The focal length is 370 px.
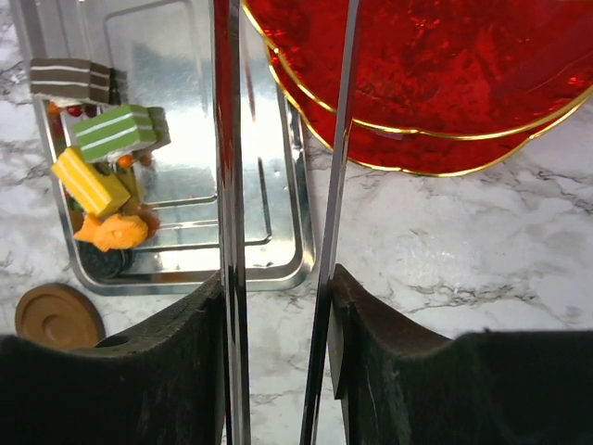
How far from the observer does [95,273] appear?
37.2 centimetres

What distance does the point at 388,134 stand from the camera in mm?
288

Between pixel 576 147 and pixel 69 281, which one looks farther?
pixel 69 281

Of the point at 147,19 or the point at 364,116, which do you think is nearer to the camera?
the point at 364,116

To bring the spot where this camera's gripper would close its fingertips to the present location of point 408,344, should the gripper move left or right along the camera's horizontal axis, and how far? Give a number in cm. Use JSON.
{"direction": "right", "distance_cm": 2.8}

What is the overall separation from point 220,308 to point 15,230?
16.26 inches

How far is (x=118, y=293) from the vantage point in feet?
1.228

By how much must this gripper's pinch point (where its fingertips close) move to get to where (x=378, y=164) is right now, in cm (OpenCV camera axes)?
(6.7, -6.3, 12.4)

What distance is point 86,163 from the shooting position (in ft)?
1.087

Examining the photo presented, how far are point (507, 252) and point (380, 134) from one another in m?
0.142

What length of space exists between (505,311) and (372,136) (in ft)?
0.610

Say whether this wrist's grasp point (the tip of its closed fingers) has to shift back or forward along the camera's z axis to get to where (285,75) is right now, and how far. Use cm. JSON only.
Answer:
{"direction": "forward", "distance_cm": 12.6}

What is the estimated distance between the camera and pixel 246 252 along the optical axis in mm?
344

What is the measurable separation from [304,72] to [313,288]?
214 mm

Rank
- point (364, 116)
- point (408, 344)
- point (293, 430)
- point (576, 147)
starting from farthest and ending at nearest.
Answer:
point (293, 430)
point (576, 147)
point (364, 116)
point (408, 344)

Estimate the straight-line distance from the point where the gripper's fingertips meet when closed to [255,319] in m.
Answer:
0.224

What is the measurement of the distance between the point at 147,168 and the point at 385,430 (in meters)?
0.340

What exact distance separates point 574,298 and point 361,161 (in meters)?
0.208

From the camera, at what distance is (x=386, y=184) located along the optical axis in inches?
12.08

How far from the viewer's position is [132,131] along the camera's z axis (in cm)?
31.3

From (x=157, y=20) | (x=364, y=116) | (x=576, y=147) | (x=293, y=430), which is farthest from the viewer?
(x=293, y=430)

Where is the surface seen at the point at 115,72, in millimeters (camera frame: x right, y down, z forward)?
(-170, -141, 336)

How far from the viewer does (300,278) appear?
333 mm

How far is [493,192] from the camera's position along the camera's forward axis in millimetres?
291

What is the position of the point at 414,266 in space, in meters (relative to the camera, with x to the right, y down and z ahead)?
(0.101, 0.037, 0.316)

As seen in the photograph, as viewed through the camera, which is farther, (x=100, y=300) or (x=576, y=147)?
(x=100, y=300)

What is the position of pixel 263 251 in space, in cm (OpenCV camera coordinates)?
(-3.2, 2.6, 34.1)
